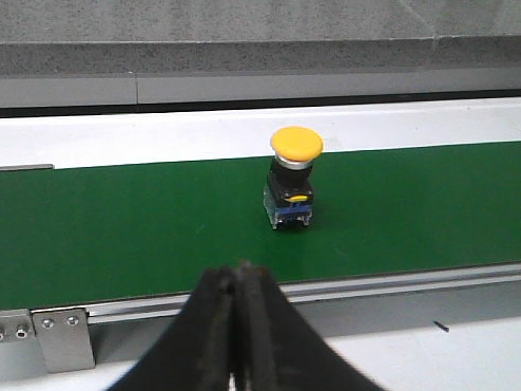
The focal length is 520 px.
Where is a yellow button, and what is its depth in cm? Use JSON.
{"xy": [294, 143], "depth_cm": 36.5}
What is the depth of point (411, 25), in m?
0.664
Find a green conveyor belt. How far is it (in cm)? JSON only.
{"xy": [51, 237], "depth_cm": 38.7}
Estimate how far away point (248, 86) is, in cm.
65.9
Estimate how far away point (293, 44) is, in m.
0.621
